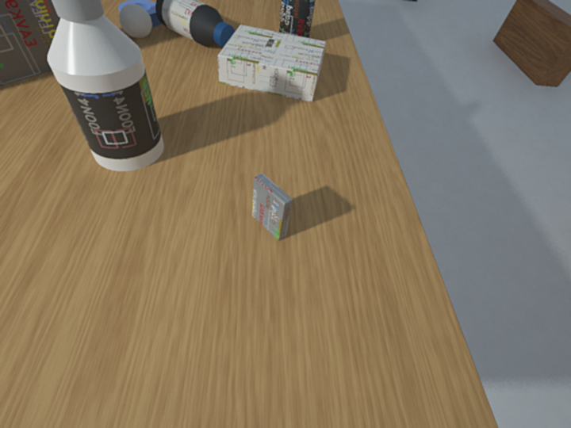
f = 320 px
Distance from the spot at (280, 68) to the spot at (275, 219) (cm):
22.4
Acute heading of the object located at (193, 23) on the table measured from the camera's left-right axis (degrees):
38
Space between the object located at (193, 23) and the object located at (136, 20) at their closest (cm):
1.4
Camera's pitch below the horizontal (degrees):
51
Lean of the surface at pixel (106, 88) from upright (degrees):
1
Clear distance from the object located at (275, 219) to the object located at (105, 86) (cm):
11.8
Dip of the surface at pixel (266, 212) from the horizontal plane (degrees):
90
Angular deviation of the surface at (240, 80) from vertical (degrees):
0
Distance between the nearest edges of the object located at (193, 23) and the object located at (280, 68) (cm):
0.5
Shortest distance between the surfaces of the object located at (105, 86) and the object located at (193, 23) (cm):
18.6
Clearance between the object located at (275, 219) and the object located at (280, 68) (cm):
19.6
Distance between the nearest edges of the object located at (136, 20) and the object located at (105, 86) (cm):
20.1
